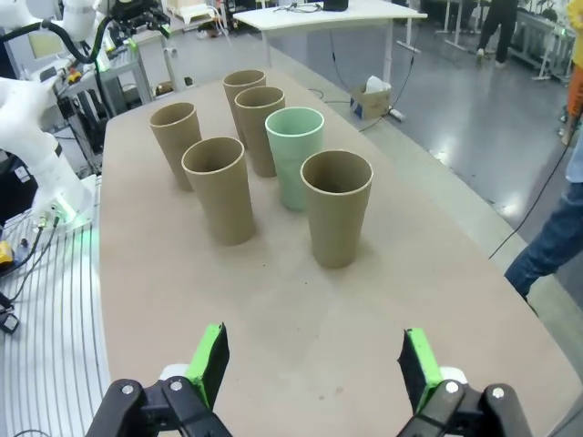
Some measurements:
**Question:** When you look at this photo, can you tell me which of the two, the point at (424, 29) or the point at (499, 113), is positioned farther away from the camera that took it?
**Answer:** The point at (424, 29)

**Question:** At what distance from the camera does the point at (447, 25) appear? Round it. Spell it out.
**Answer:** Four hundred fourteen centimetres

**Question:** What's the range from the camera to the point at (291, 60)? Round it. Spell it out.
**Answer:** Three hundred fifty-nine centimetres

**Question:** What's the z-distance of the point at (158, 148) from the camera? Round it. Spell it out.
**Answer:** Seventy-five centimetres

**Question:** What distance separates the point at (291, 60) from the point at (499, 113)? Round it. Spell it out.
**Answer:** Two hundred forty-three centimetres

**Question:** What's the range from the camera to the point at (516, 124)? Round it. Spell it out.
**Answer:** Two hundred thirty-nine centimetres

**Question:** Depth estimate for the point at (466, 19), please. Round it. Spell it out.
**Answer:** Three hundred eighty-five centimetres

